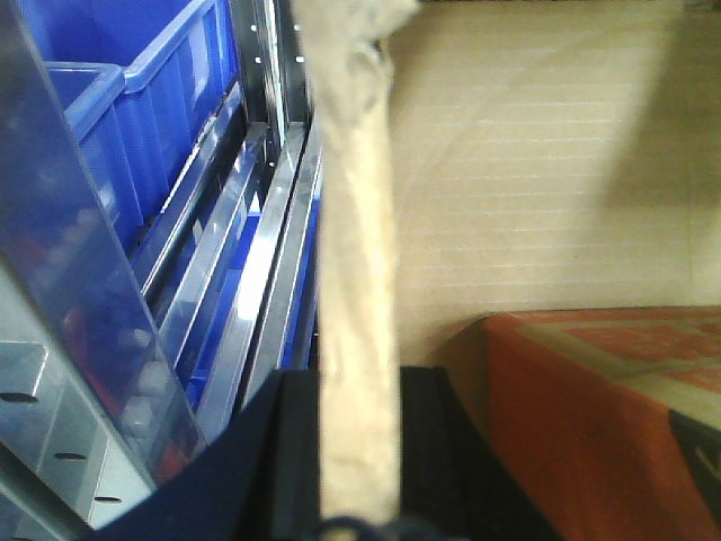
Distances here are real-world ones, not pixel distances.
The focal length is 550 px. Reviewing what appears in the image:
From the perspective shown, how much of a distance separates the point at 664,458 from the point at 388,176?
10.5 cm

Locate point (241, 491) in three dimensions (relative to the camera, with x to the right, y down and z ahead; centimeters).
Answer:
(-1.4, 3.2, 7.2)

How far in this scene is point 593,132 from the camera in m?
0.249

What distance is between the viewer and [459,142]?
0.247 metres

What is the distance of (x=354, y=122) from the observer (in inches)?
2.79

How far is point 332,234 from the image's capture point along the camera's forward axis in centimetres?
7.4

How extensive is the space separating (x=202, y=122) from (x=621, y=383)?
0.744 metres

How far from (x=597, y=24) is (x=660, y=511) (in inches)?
7.59

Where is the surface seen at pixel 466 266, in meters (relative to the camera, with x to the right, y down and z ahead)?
(0.054, 0.010, 0.253)

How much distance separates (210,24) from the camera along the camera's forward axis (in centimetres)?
81.8

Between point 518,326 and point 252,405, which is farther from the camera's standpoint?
point 518,326

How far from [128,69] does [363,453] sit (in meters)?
0.556

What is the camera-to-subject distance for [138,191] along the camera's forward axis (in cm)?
61.5

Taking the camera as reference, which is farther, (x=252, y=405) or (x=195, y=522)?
(x=252, y=405)

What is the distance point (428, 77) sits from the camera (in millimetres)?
242

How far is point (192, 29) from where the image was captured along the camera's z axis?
2.428 feet

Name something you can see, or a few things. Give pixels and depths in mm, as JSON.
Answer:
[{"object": "orange-red carton", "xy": [608, 395], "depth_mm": 152}]

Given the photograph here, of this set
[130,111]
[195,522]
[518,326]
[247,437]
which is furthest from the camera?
[130,111]
